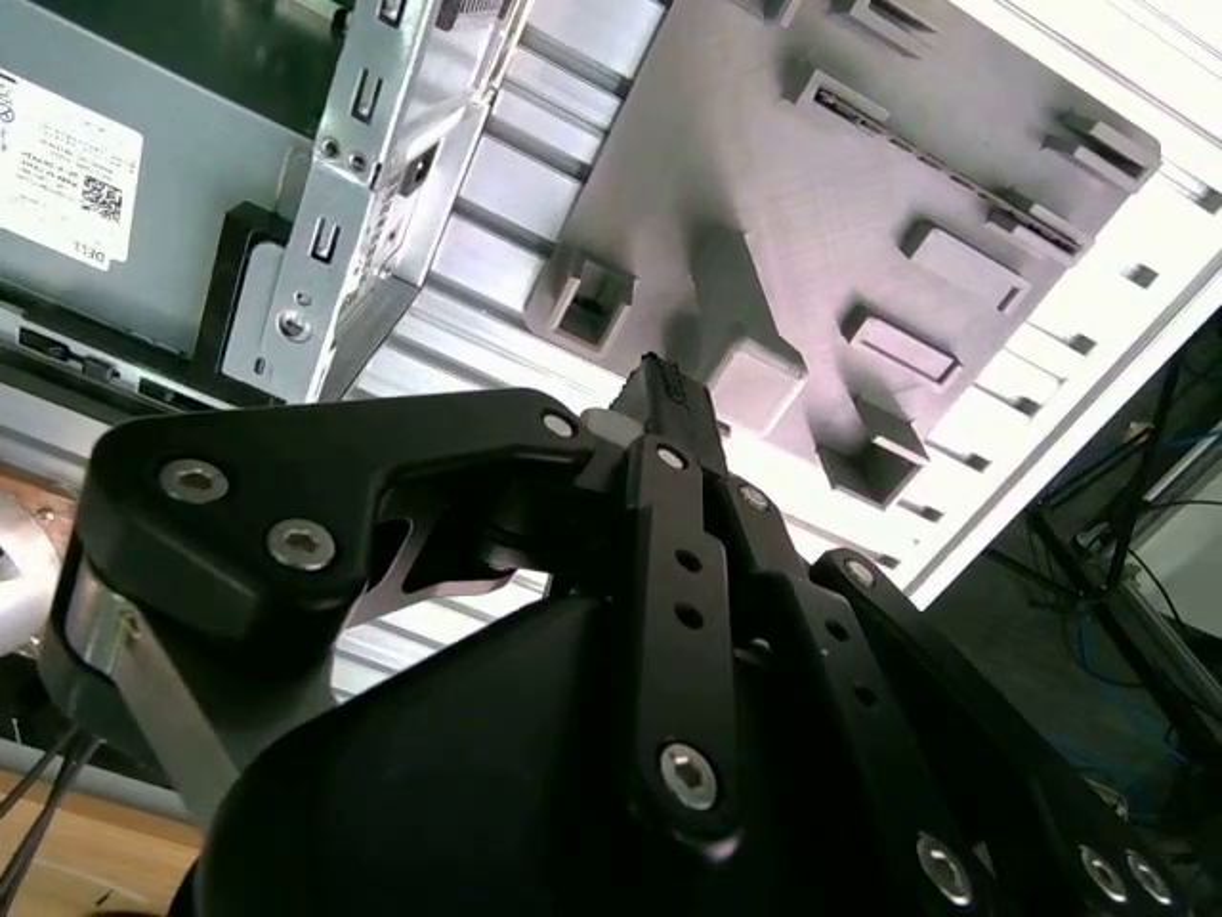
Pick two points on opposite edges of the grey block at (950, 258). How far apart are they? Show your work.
Real size ≈ 6.2 cm
Edge pixels: (909, 235), (1022, 299)
Apparent size = √((1022 - 909)² + (299 - 235)²) = 130 px
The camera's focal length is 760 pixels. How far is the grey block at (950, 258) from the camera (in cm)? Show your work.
Depth = focal length × real size / apparent size = 760 × 6.2 / 130 = 36.2 cm
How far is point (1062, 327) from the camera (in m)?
0.374
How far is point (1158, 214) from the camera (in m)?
0.343
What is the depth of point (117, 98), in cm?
18.8
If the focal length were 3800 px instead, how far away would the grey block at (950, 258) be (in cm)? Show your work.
Depth = focal length × real size / apparent size = 3800 × 6.2 / 130 = 181.2 cm
